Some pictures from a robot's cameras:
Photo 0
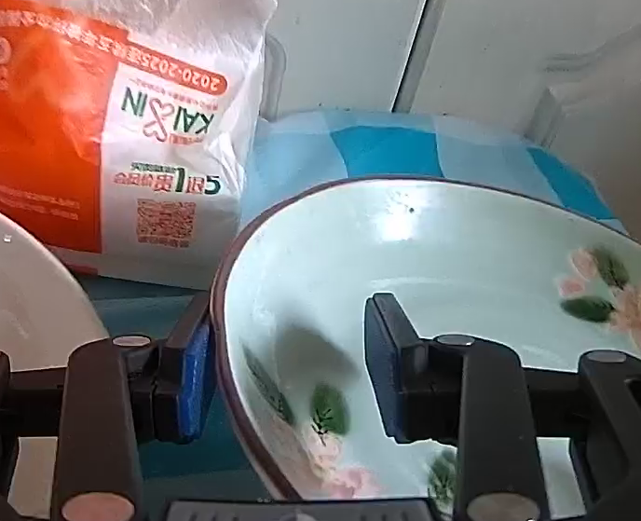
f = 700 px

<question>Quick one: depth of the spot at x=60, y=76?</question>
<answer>0.186 m</answer>
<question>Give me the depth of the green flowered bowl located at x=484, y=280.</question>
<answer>0.196 m</answer>
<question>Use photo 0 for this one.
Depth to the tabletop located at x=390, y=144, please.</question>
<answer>0.280 m</answer>
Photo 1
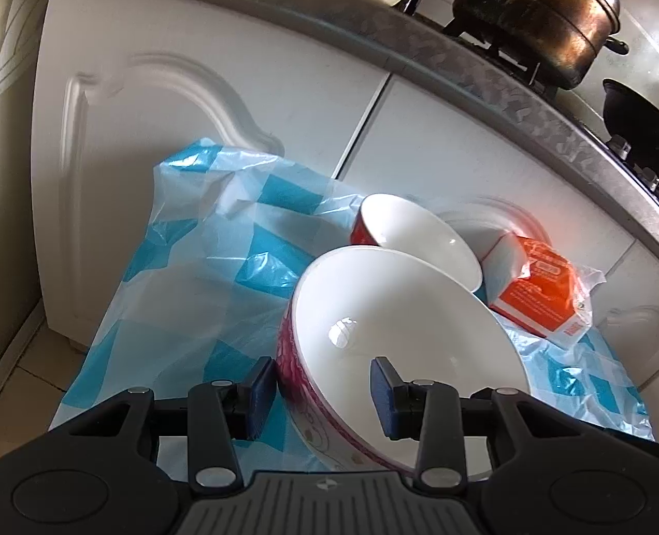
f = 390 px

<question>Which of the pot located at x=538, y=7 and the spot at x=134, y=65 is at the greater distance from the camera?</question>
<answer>The pot located at x=538, y=7</answer>
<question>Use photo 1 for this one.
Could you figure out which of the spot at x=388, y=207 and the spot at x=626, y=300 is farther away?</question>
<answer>The spot at x=626, y=300</answer>
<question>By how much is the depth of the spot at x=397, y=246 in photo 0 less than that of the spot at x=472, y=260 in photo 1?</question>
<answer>0.103 m</answer>
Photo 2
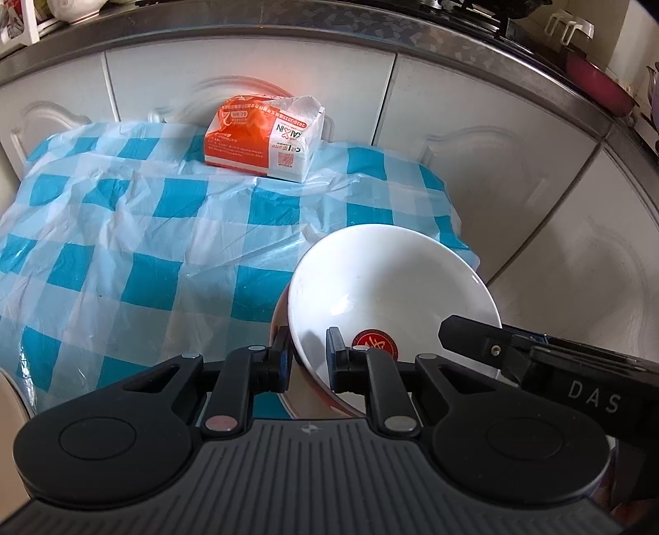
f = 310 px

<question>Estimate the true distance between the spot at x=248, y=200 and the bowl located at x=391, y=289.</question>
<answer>0.170 m</answer>
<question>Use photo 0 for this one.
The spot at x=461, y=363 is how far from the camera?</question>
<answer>0.104 m</answer>
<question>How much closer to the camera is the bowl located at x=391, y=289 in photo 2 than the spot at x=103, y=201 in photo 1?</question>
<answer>0.208 m</answer>
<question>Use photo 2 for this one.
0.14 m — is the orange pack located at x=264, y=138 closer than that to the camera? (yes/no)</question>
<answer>No</answer>
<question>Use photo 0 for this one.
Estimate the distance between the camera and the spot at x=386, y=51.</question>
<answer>0.273 m</answer>
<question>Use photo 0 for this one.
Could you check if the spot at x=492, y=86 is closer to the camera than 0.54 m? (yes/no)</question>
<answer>Yes</answer>
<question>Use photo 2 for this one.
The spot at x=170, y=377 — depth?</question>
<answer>0.080 m</answer>
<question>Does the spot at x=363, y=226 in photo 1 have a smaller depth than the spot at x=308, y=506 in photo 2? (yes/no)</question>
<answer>No</answer>
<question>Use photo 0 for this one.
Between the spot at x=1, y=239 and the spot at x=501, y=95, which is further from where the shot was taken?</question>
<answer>The spot at x=501, y=95</answer>
